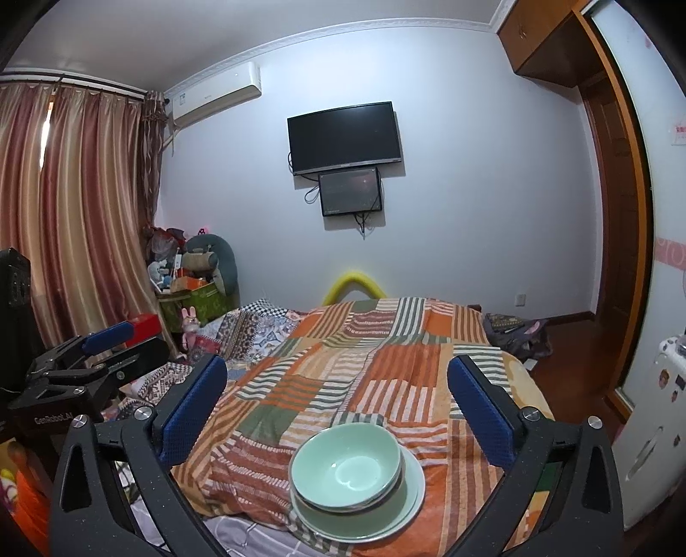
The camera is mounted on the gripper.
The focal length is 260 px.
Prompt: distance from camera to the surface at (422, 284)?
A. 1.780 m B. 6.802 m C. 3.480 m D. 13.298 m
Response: A

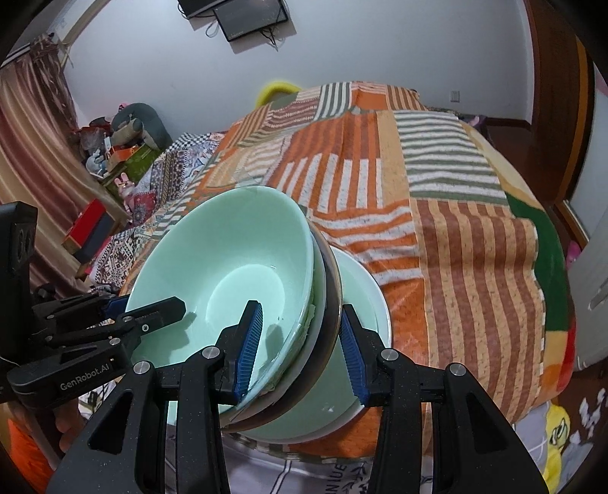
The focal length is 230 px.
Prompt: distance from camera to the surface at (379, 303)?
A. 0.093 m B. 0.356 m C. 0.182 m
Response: C

